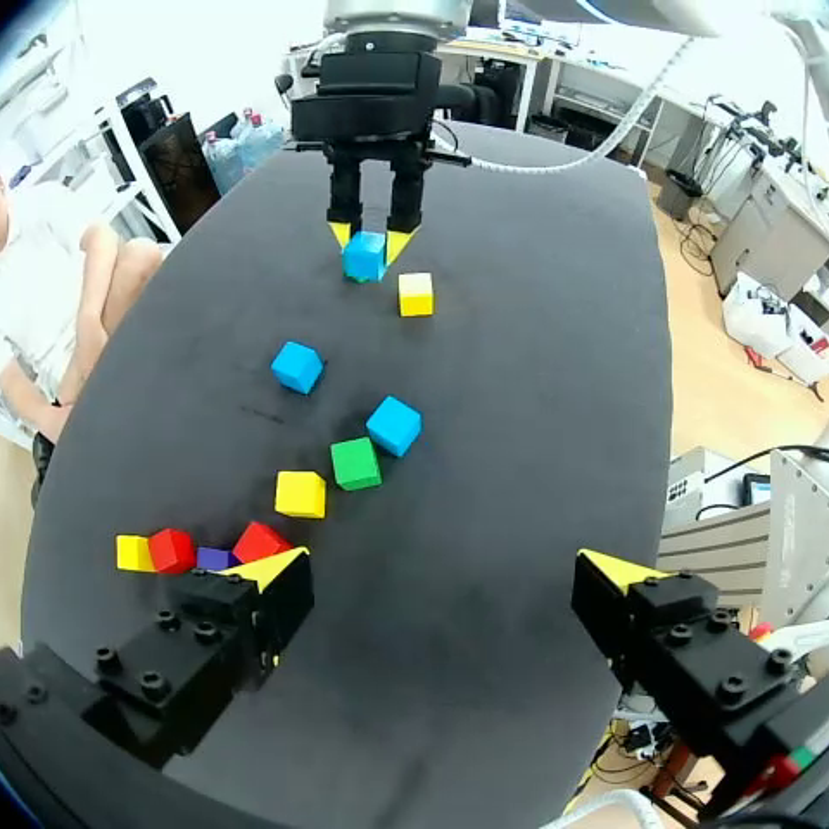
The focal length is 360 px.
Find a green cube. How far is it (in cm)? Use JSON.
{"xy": [353, 456], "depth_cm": 25.7}
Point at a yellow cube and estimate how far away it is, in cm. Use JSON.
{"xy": [299, 491], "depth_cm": 24.5}
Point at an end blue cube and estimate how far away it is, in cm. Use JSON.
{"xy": [365, 251], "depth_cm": 26.0}
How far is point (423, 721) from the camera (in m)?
0.207
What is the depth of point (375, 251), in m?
0.260
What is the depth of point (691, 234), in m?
1.637
